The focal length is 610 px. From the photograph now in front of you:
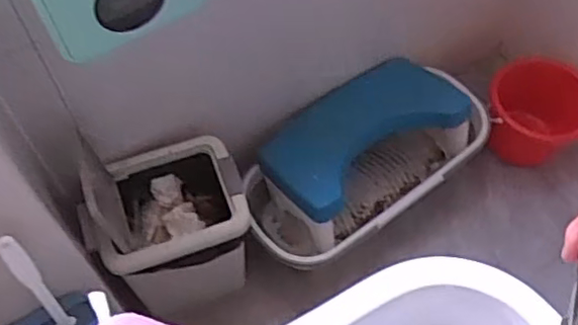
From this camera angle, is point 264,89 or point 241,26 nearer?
point 241,26

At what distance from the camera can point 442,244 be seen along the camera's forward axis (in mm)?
1292

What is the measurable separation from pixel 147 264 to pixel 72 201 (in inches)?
6.10

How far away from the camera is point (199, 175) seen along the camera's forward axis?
1085mm

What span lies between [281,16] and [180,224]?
506 mm

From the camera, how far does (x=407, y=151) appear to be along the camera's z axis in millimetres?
1379

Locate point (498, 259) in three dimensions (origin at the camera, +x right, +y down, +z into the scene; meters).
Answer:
(0.437, 0.202, 1.286)

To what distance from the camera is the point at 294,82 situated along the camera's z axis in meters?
1.485

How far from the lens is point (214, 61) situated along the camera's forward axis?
1.329m

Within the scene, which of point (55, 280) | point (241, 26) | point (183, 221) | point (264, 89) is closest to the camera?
point (55, 280)

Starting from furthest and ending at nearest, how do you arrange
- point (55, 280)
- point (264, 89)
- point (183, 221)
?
point (264, 89) > point (183, 221) > point (55, 280)

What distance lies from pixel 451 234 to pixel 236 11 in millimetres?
640

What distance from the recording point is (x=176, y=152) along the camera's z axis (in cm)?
104.5

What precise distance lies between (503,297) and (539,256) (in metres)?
0.487

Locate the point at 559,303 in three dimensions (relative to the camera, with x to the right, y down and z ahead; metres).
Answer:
(0.544, 0.283, 1.243)

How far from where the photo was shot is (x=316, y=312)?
2.735 ft

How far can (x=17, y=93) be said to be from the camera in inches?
33.62

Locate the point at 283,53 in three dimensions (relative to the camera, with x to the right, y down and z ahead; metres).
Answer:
(-0.013, -0.247, 1.386)

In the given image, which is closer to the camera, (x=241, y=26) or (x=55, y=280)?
(x=55, y=280)

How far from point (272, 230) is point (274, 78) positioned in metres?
0.363

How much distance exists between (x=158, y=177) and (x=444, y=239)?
0.612 m

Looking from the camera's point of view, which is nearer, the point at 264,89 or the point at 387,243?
the point at 387,243

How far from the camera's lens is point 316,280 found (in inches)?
50.00
